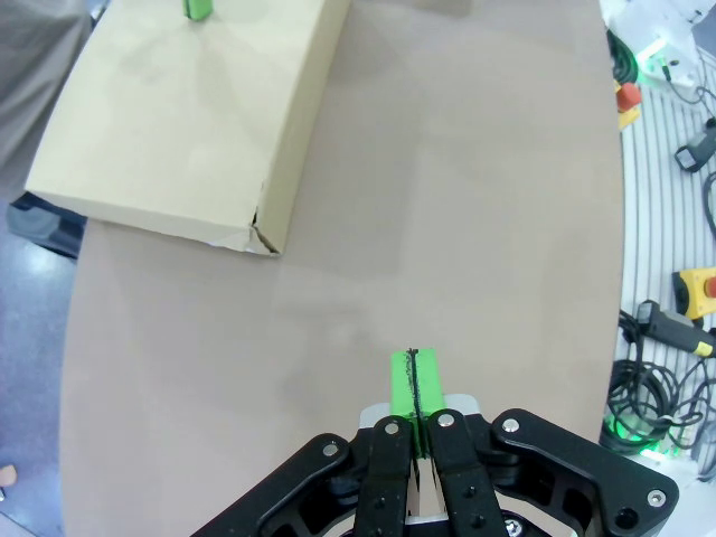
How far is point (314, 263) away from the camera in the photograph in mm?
377

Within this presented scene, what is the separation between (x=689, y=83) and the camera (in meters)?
0.513

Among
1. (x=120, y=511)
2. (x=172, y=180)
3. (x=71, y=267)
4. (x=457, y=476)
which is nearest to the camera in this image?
(x=457, y=476)

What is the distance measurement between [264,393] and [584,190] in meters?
0.400

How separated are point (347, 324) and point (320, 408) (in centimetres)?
8.3

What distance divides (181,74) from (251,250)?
0.533 ft

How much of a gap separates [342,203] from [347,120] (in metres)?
0.091

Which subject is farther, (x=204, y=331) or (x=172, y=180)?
(x=204, y=331)

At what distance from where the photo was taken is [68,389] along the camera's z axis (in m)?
0.349

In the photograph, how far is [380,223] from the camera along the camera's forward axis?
0.383m

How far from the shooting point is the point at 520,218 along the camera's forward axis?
0.391 meters

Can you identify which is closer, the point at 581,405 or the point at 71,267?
the point at 581,405

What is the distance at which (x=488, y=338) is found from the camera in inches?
14.97

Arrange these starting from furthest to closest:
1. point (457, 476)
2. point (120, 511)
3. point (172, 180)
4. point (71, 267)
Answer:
point (71, 267)
point (120, 511)
point (172, 180)
point (457, 476)

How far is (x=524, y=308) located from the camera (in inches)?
15.13

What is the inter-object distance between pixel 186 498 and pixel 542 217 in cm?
47.2

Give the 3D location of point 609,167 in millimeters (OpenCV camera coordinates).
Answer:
(285, -143, 403)

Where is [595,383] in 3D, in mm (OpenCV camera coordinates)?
(246, 102, 380)

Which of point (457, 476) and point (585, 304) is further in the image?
point (585, 304)

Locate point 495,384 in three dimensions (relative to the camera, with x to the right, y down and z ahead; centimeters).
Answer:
(12.6, 9.5, 37.7)

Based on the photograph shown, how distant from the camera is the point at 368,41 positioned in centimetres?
40.4

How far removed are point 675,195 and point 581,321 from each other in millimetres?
383

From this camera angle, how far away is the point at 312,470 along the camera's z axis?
97mm
